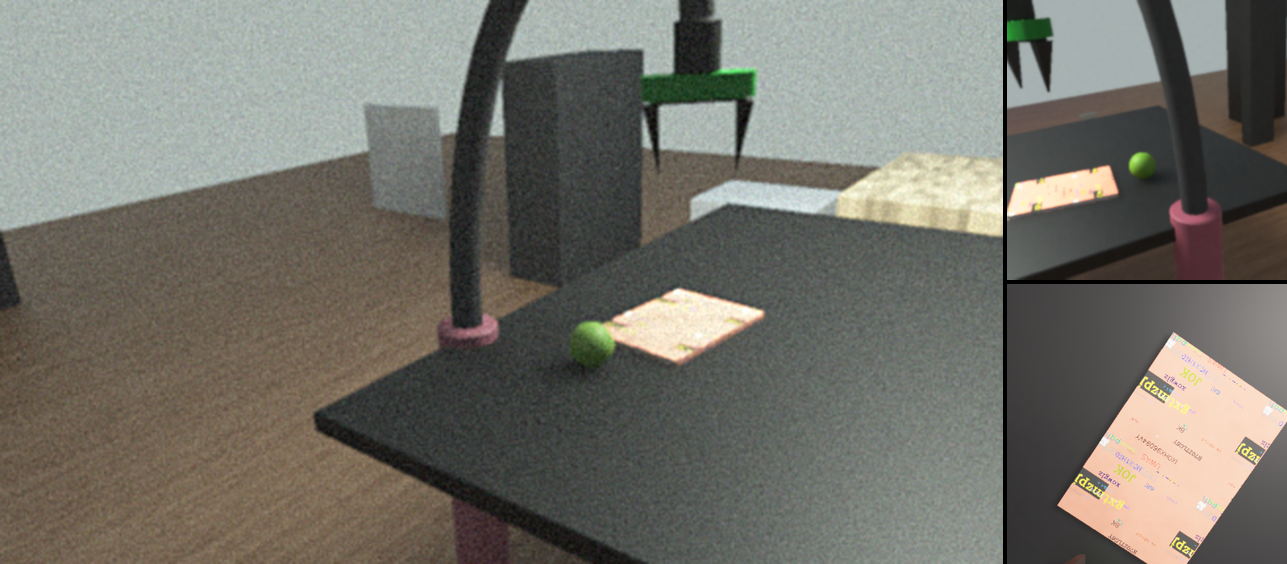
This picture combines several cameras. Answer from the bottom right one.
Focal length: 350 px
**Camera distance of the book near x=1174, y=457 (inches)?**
about 14.7 inches

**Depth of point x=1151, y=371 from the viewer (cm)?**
about 36.5 centimetres

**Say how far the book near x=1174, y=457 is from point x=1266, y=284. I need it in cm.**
about 20.9 centimetres

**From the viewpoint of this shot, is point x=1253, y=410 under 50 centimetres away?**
yes

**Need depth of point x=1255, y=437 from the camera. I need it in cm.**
about 36.1 centimetres

